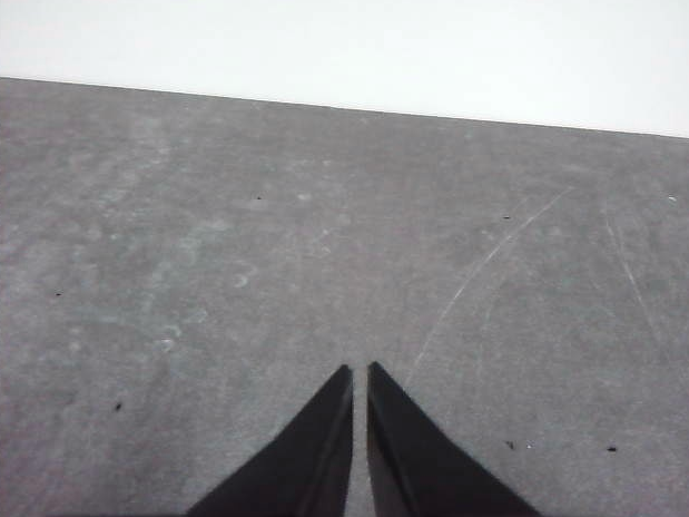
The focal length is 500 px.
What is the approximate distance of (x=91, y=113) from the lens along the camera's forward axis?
590 mm

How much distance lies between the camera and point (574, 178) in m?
0.546

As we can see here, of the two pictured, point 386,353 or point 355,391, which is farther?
point 386,353

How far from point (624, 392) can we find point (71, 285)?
346mm

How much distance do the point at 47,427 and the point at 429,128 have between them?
53.8 cm

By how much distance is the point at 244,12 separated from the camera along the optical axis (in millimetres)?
618

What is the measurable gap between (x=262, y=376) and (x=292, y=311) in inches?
2.27

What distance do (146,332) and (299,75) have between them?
46.0 cm

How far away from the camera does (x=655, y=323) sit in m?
0.344

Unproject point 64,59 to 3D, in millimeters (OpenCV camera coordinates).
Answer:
(-359, -255, 656)

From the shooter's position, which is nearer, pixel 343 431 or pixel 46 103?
pixel 343 431

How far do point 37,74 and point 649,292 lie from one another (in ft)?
2.441

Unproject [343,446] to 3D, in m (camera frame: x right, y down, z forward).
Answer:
(0.000, 0.037, 0.099)

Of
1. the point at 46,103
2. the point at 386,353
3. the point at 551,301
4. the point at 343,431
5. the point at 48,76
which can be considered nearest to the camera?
the point at 343,431

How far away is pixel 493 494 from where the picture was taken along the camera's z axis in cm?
7.0

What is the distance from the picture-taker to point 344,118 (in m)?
0.654

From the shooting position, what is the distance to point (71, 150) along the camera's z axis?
1.640 ft

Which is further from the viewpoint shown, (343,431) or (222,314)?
(222,314)

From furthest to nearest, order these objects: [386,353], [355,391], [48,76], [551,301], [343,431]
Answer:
[48,76] → [551,301] → [386,353] → [355,391] → [343,431]

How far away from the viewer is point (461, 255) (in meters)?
0.397

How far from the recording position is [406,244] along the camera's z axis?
405 mm

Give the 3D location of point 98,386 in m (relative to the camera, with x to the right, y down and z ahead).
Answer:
(-0.127, 0.066, 0.264)

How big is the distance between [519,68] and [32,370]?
0.620m
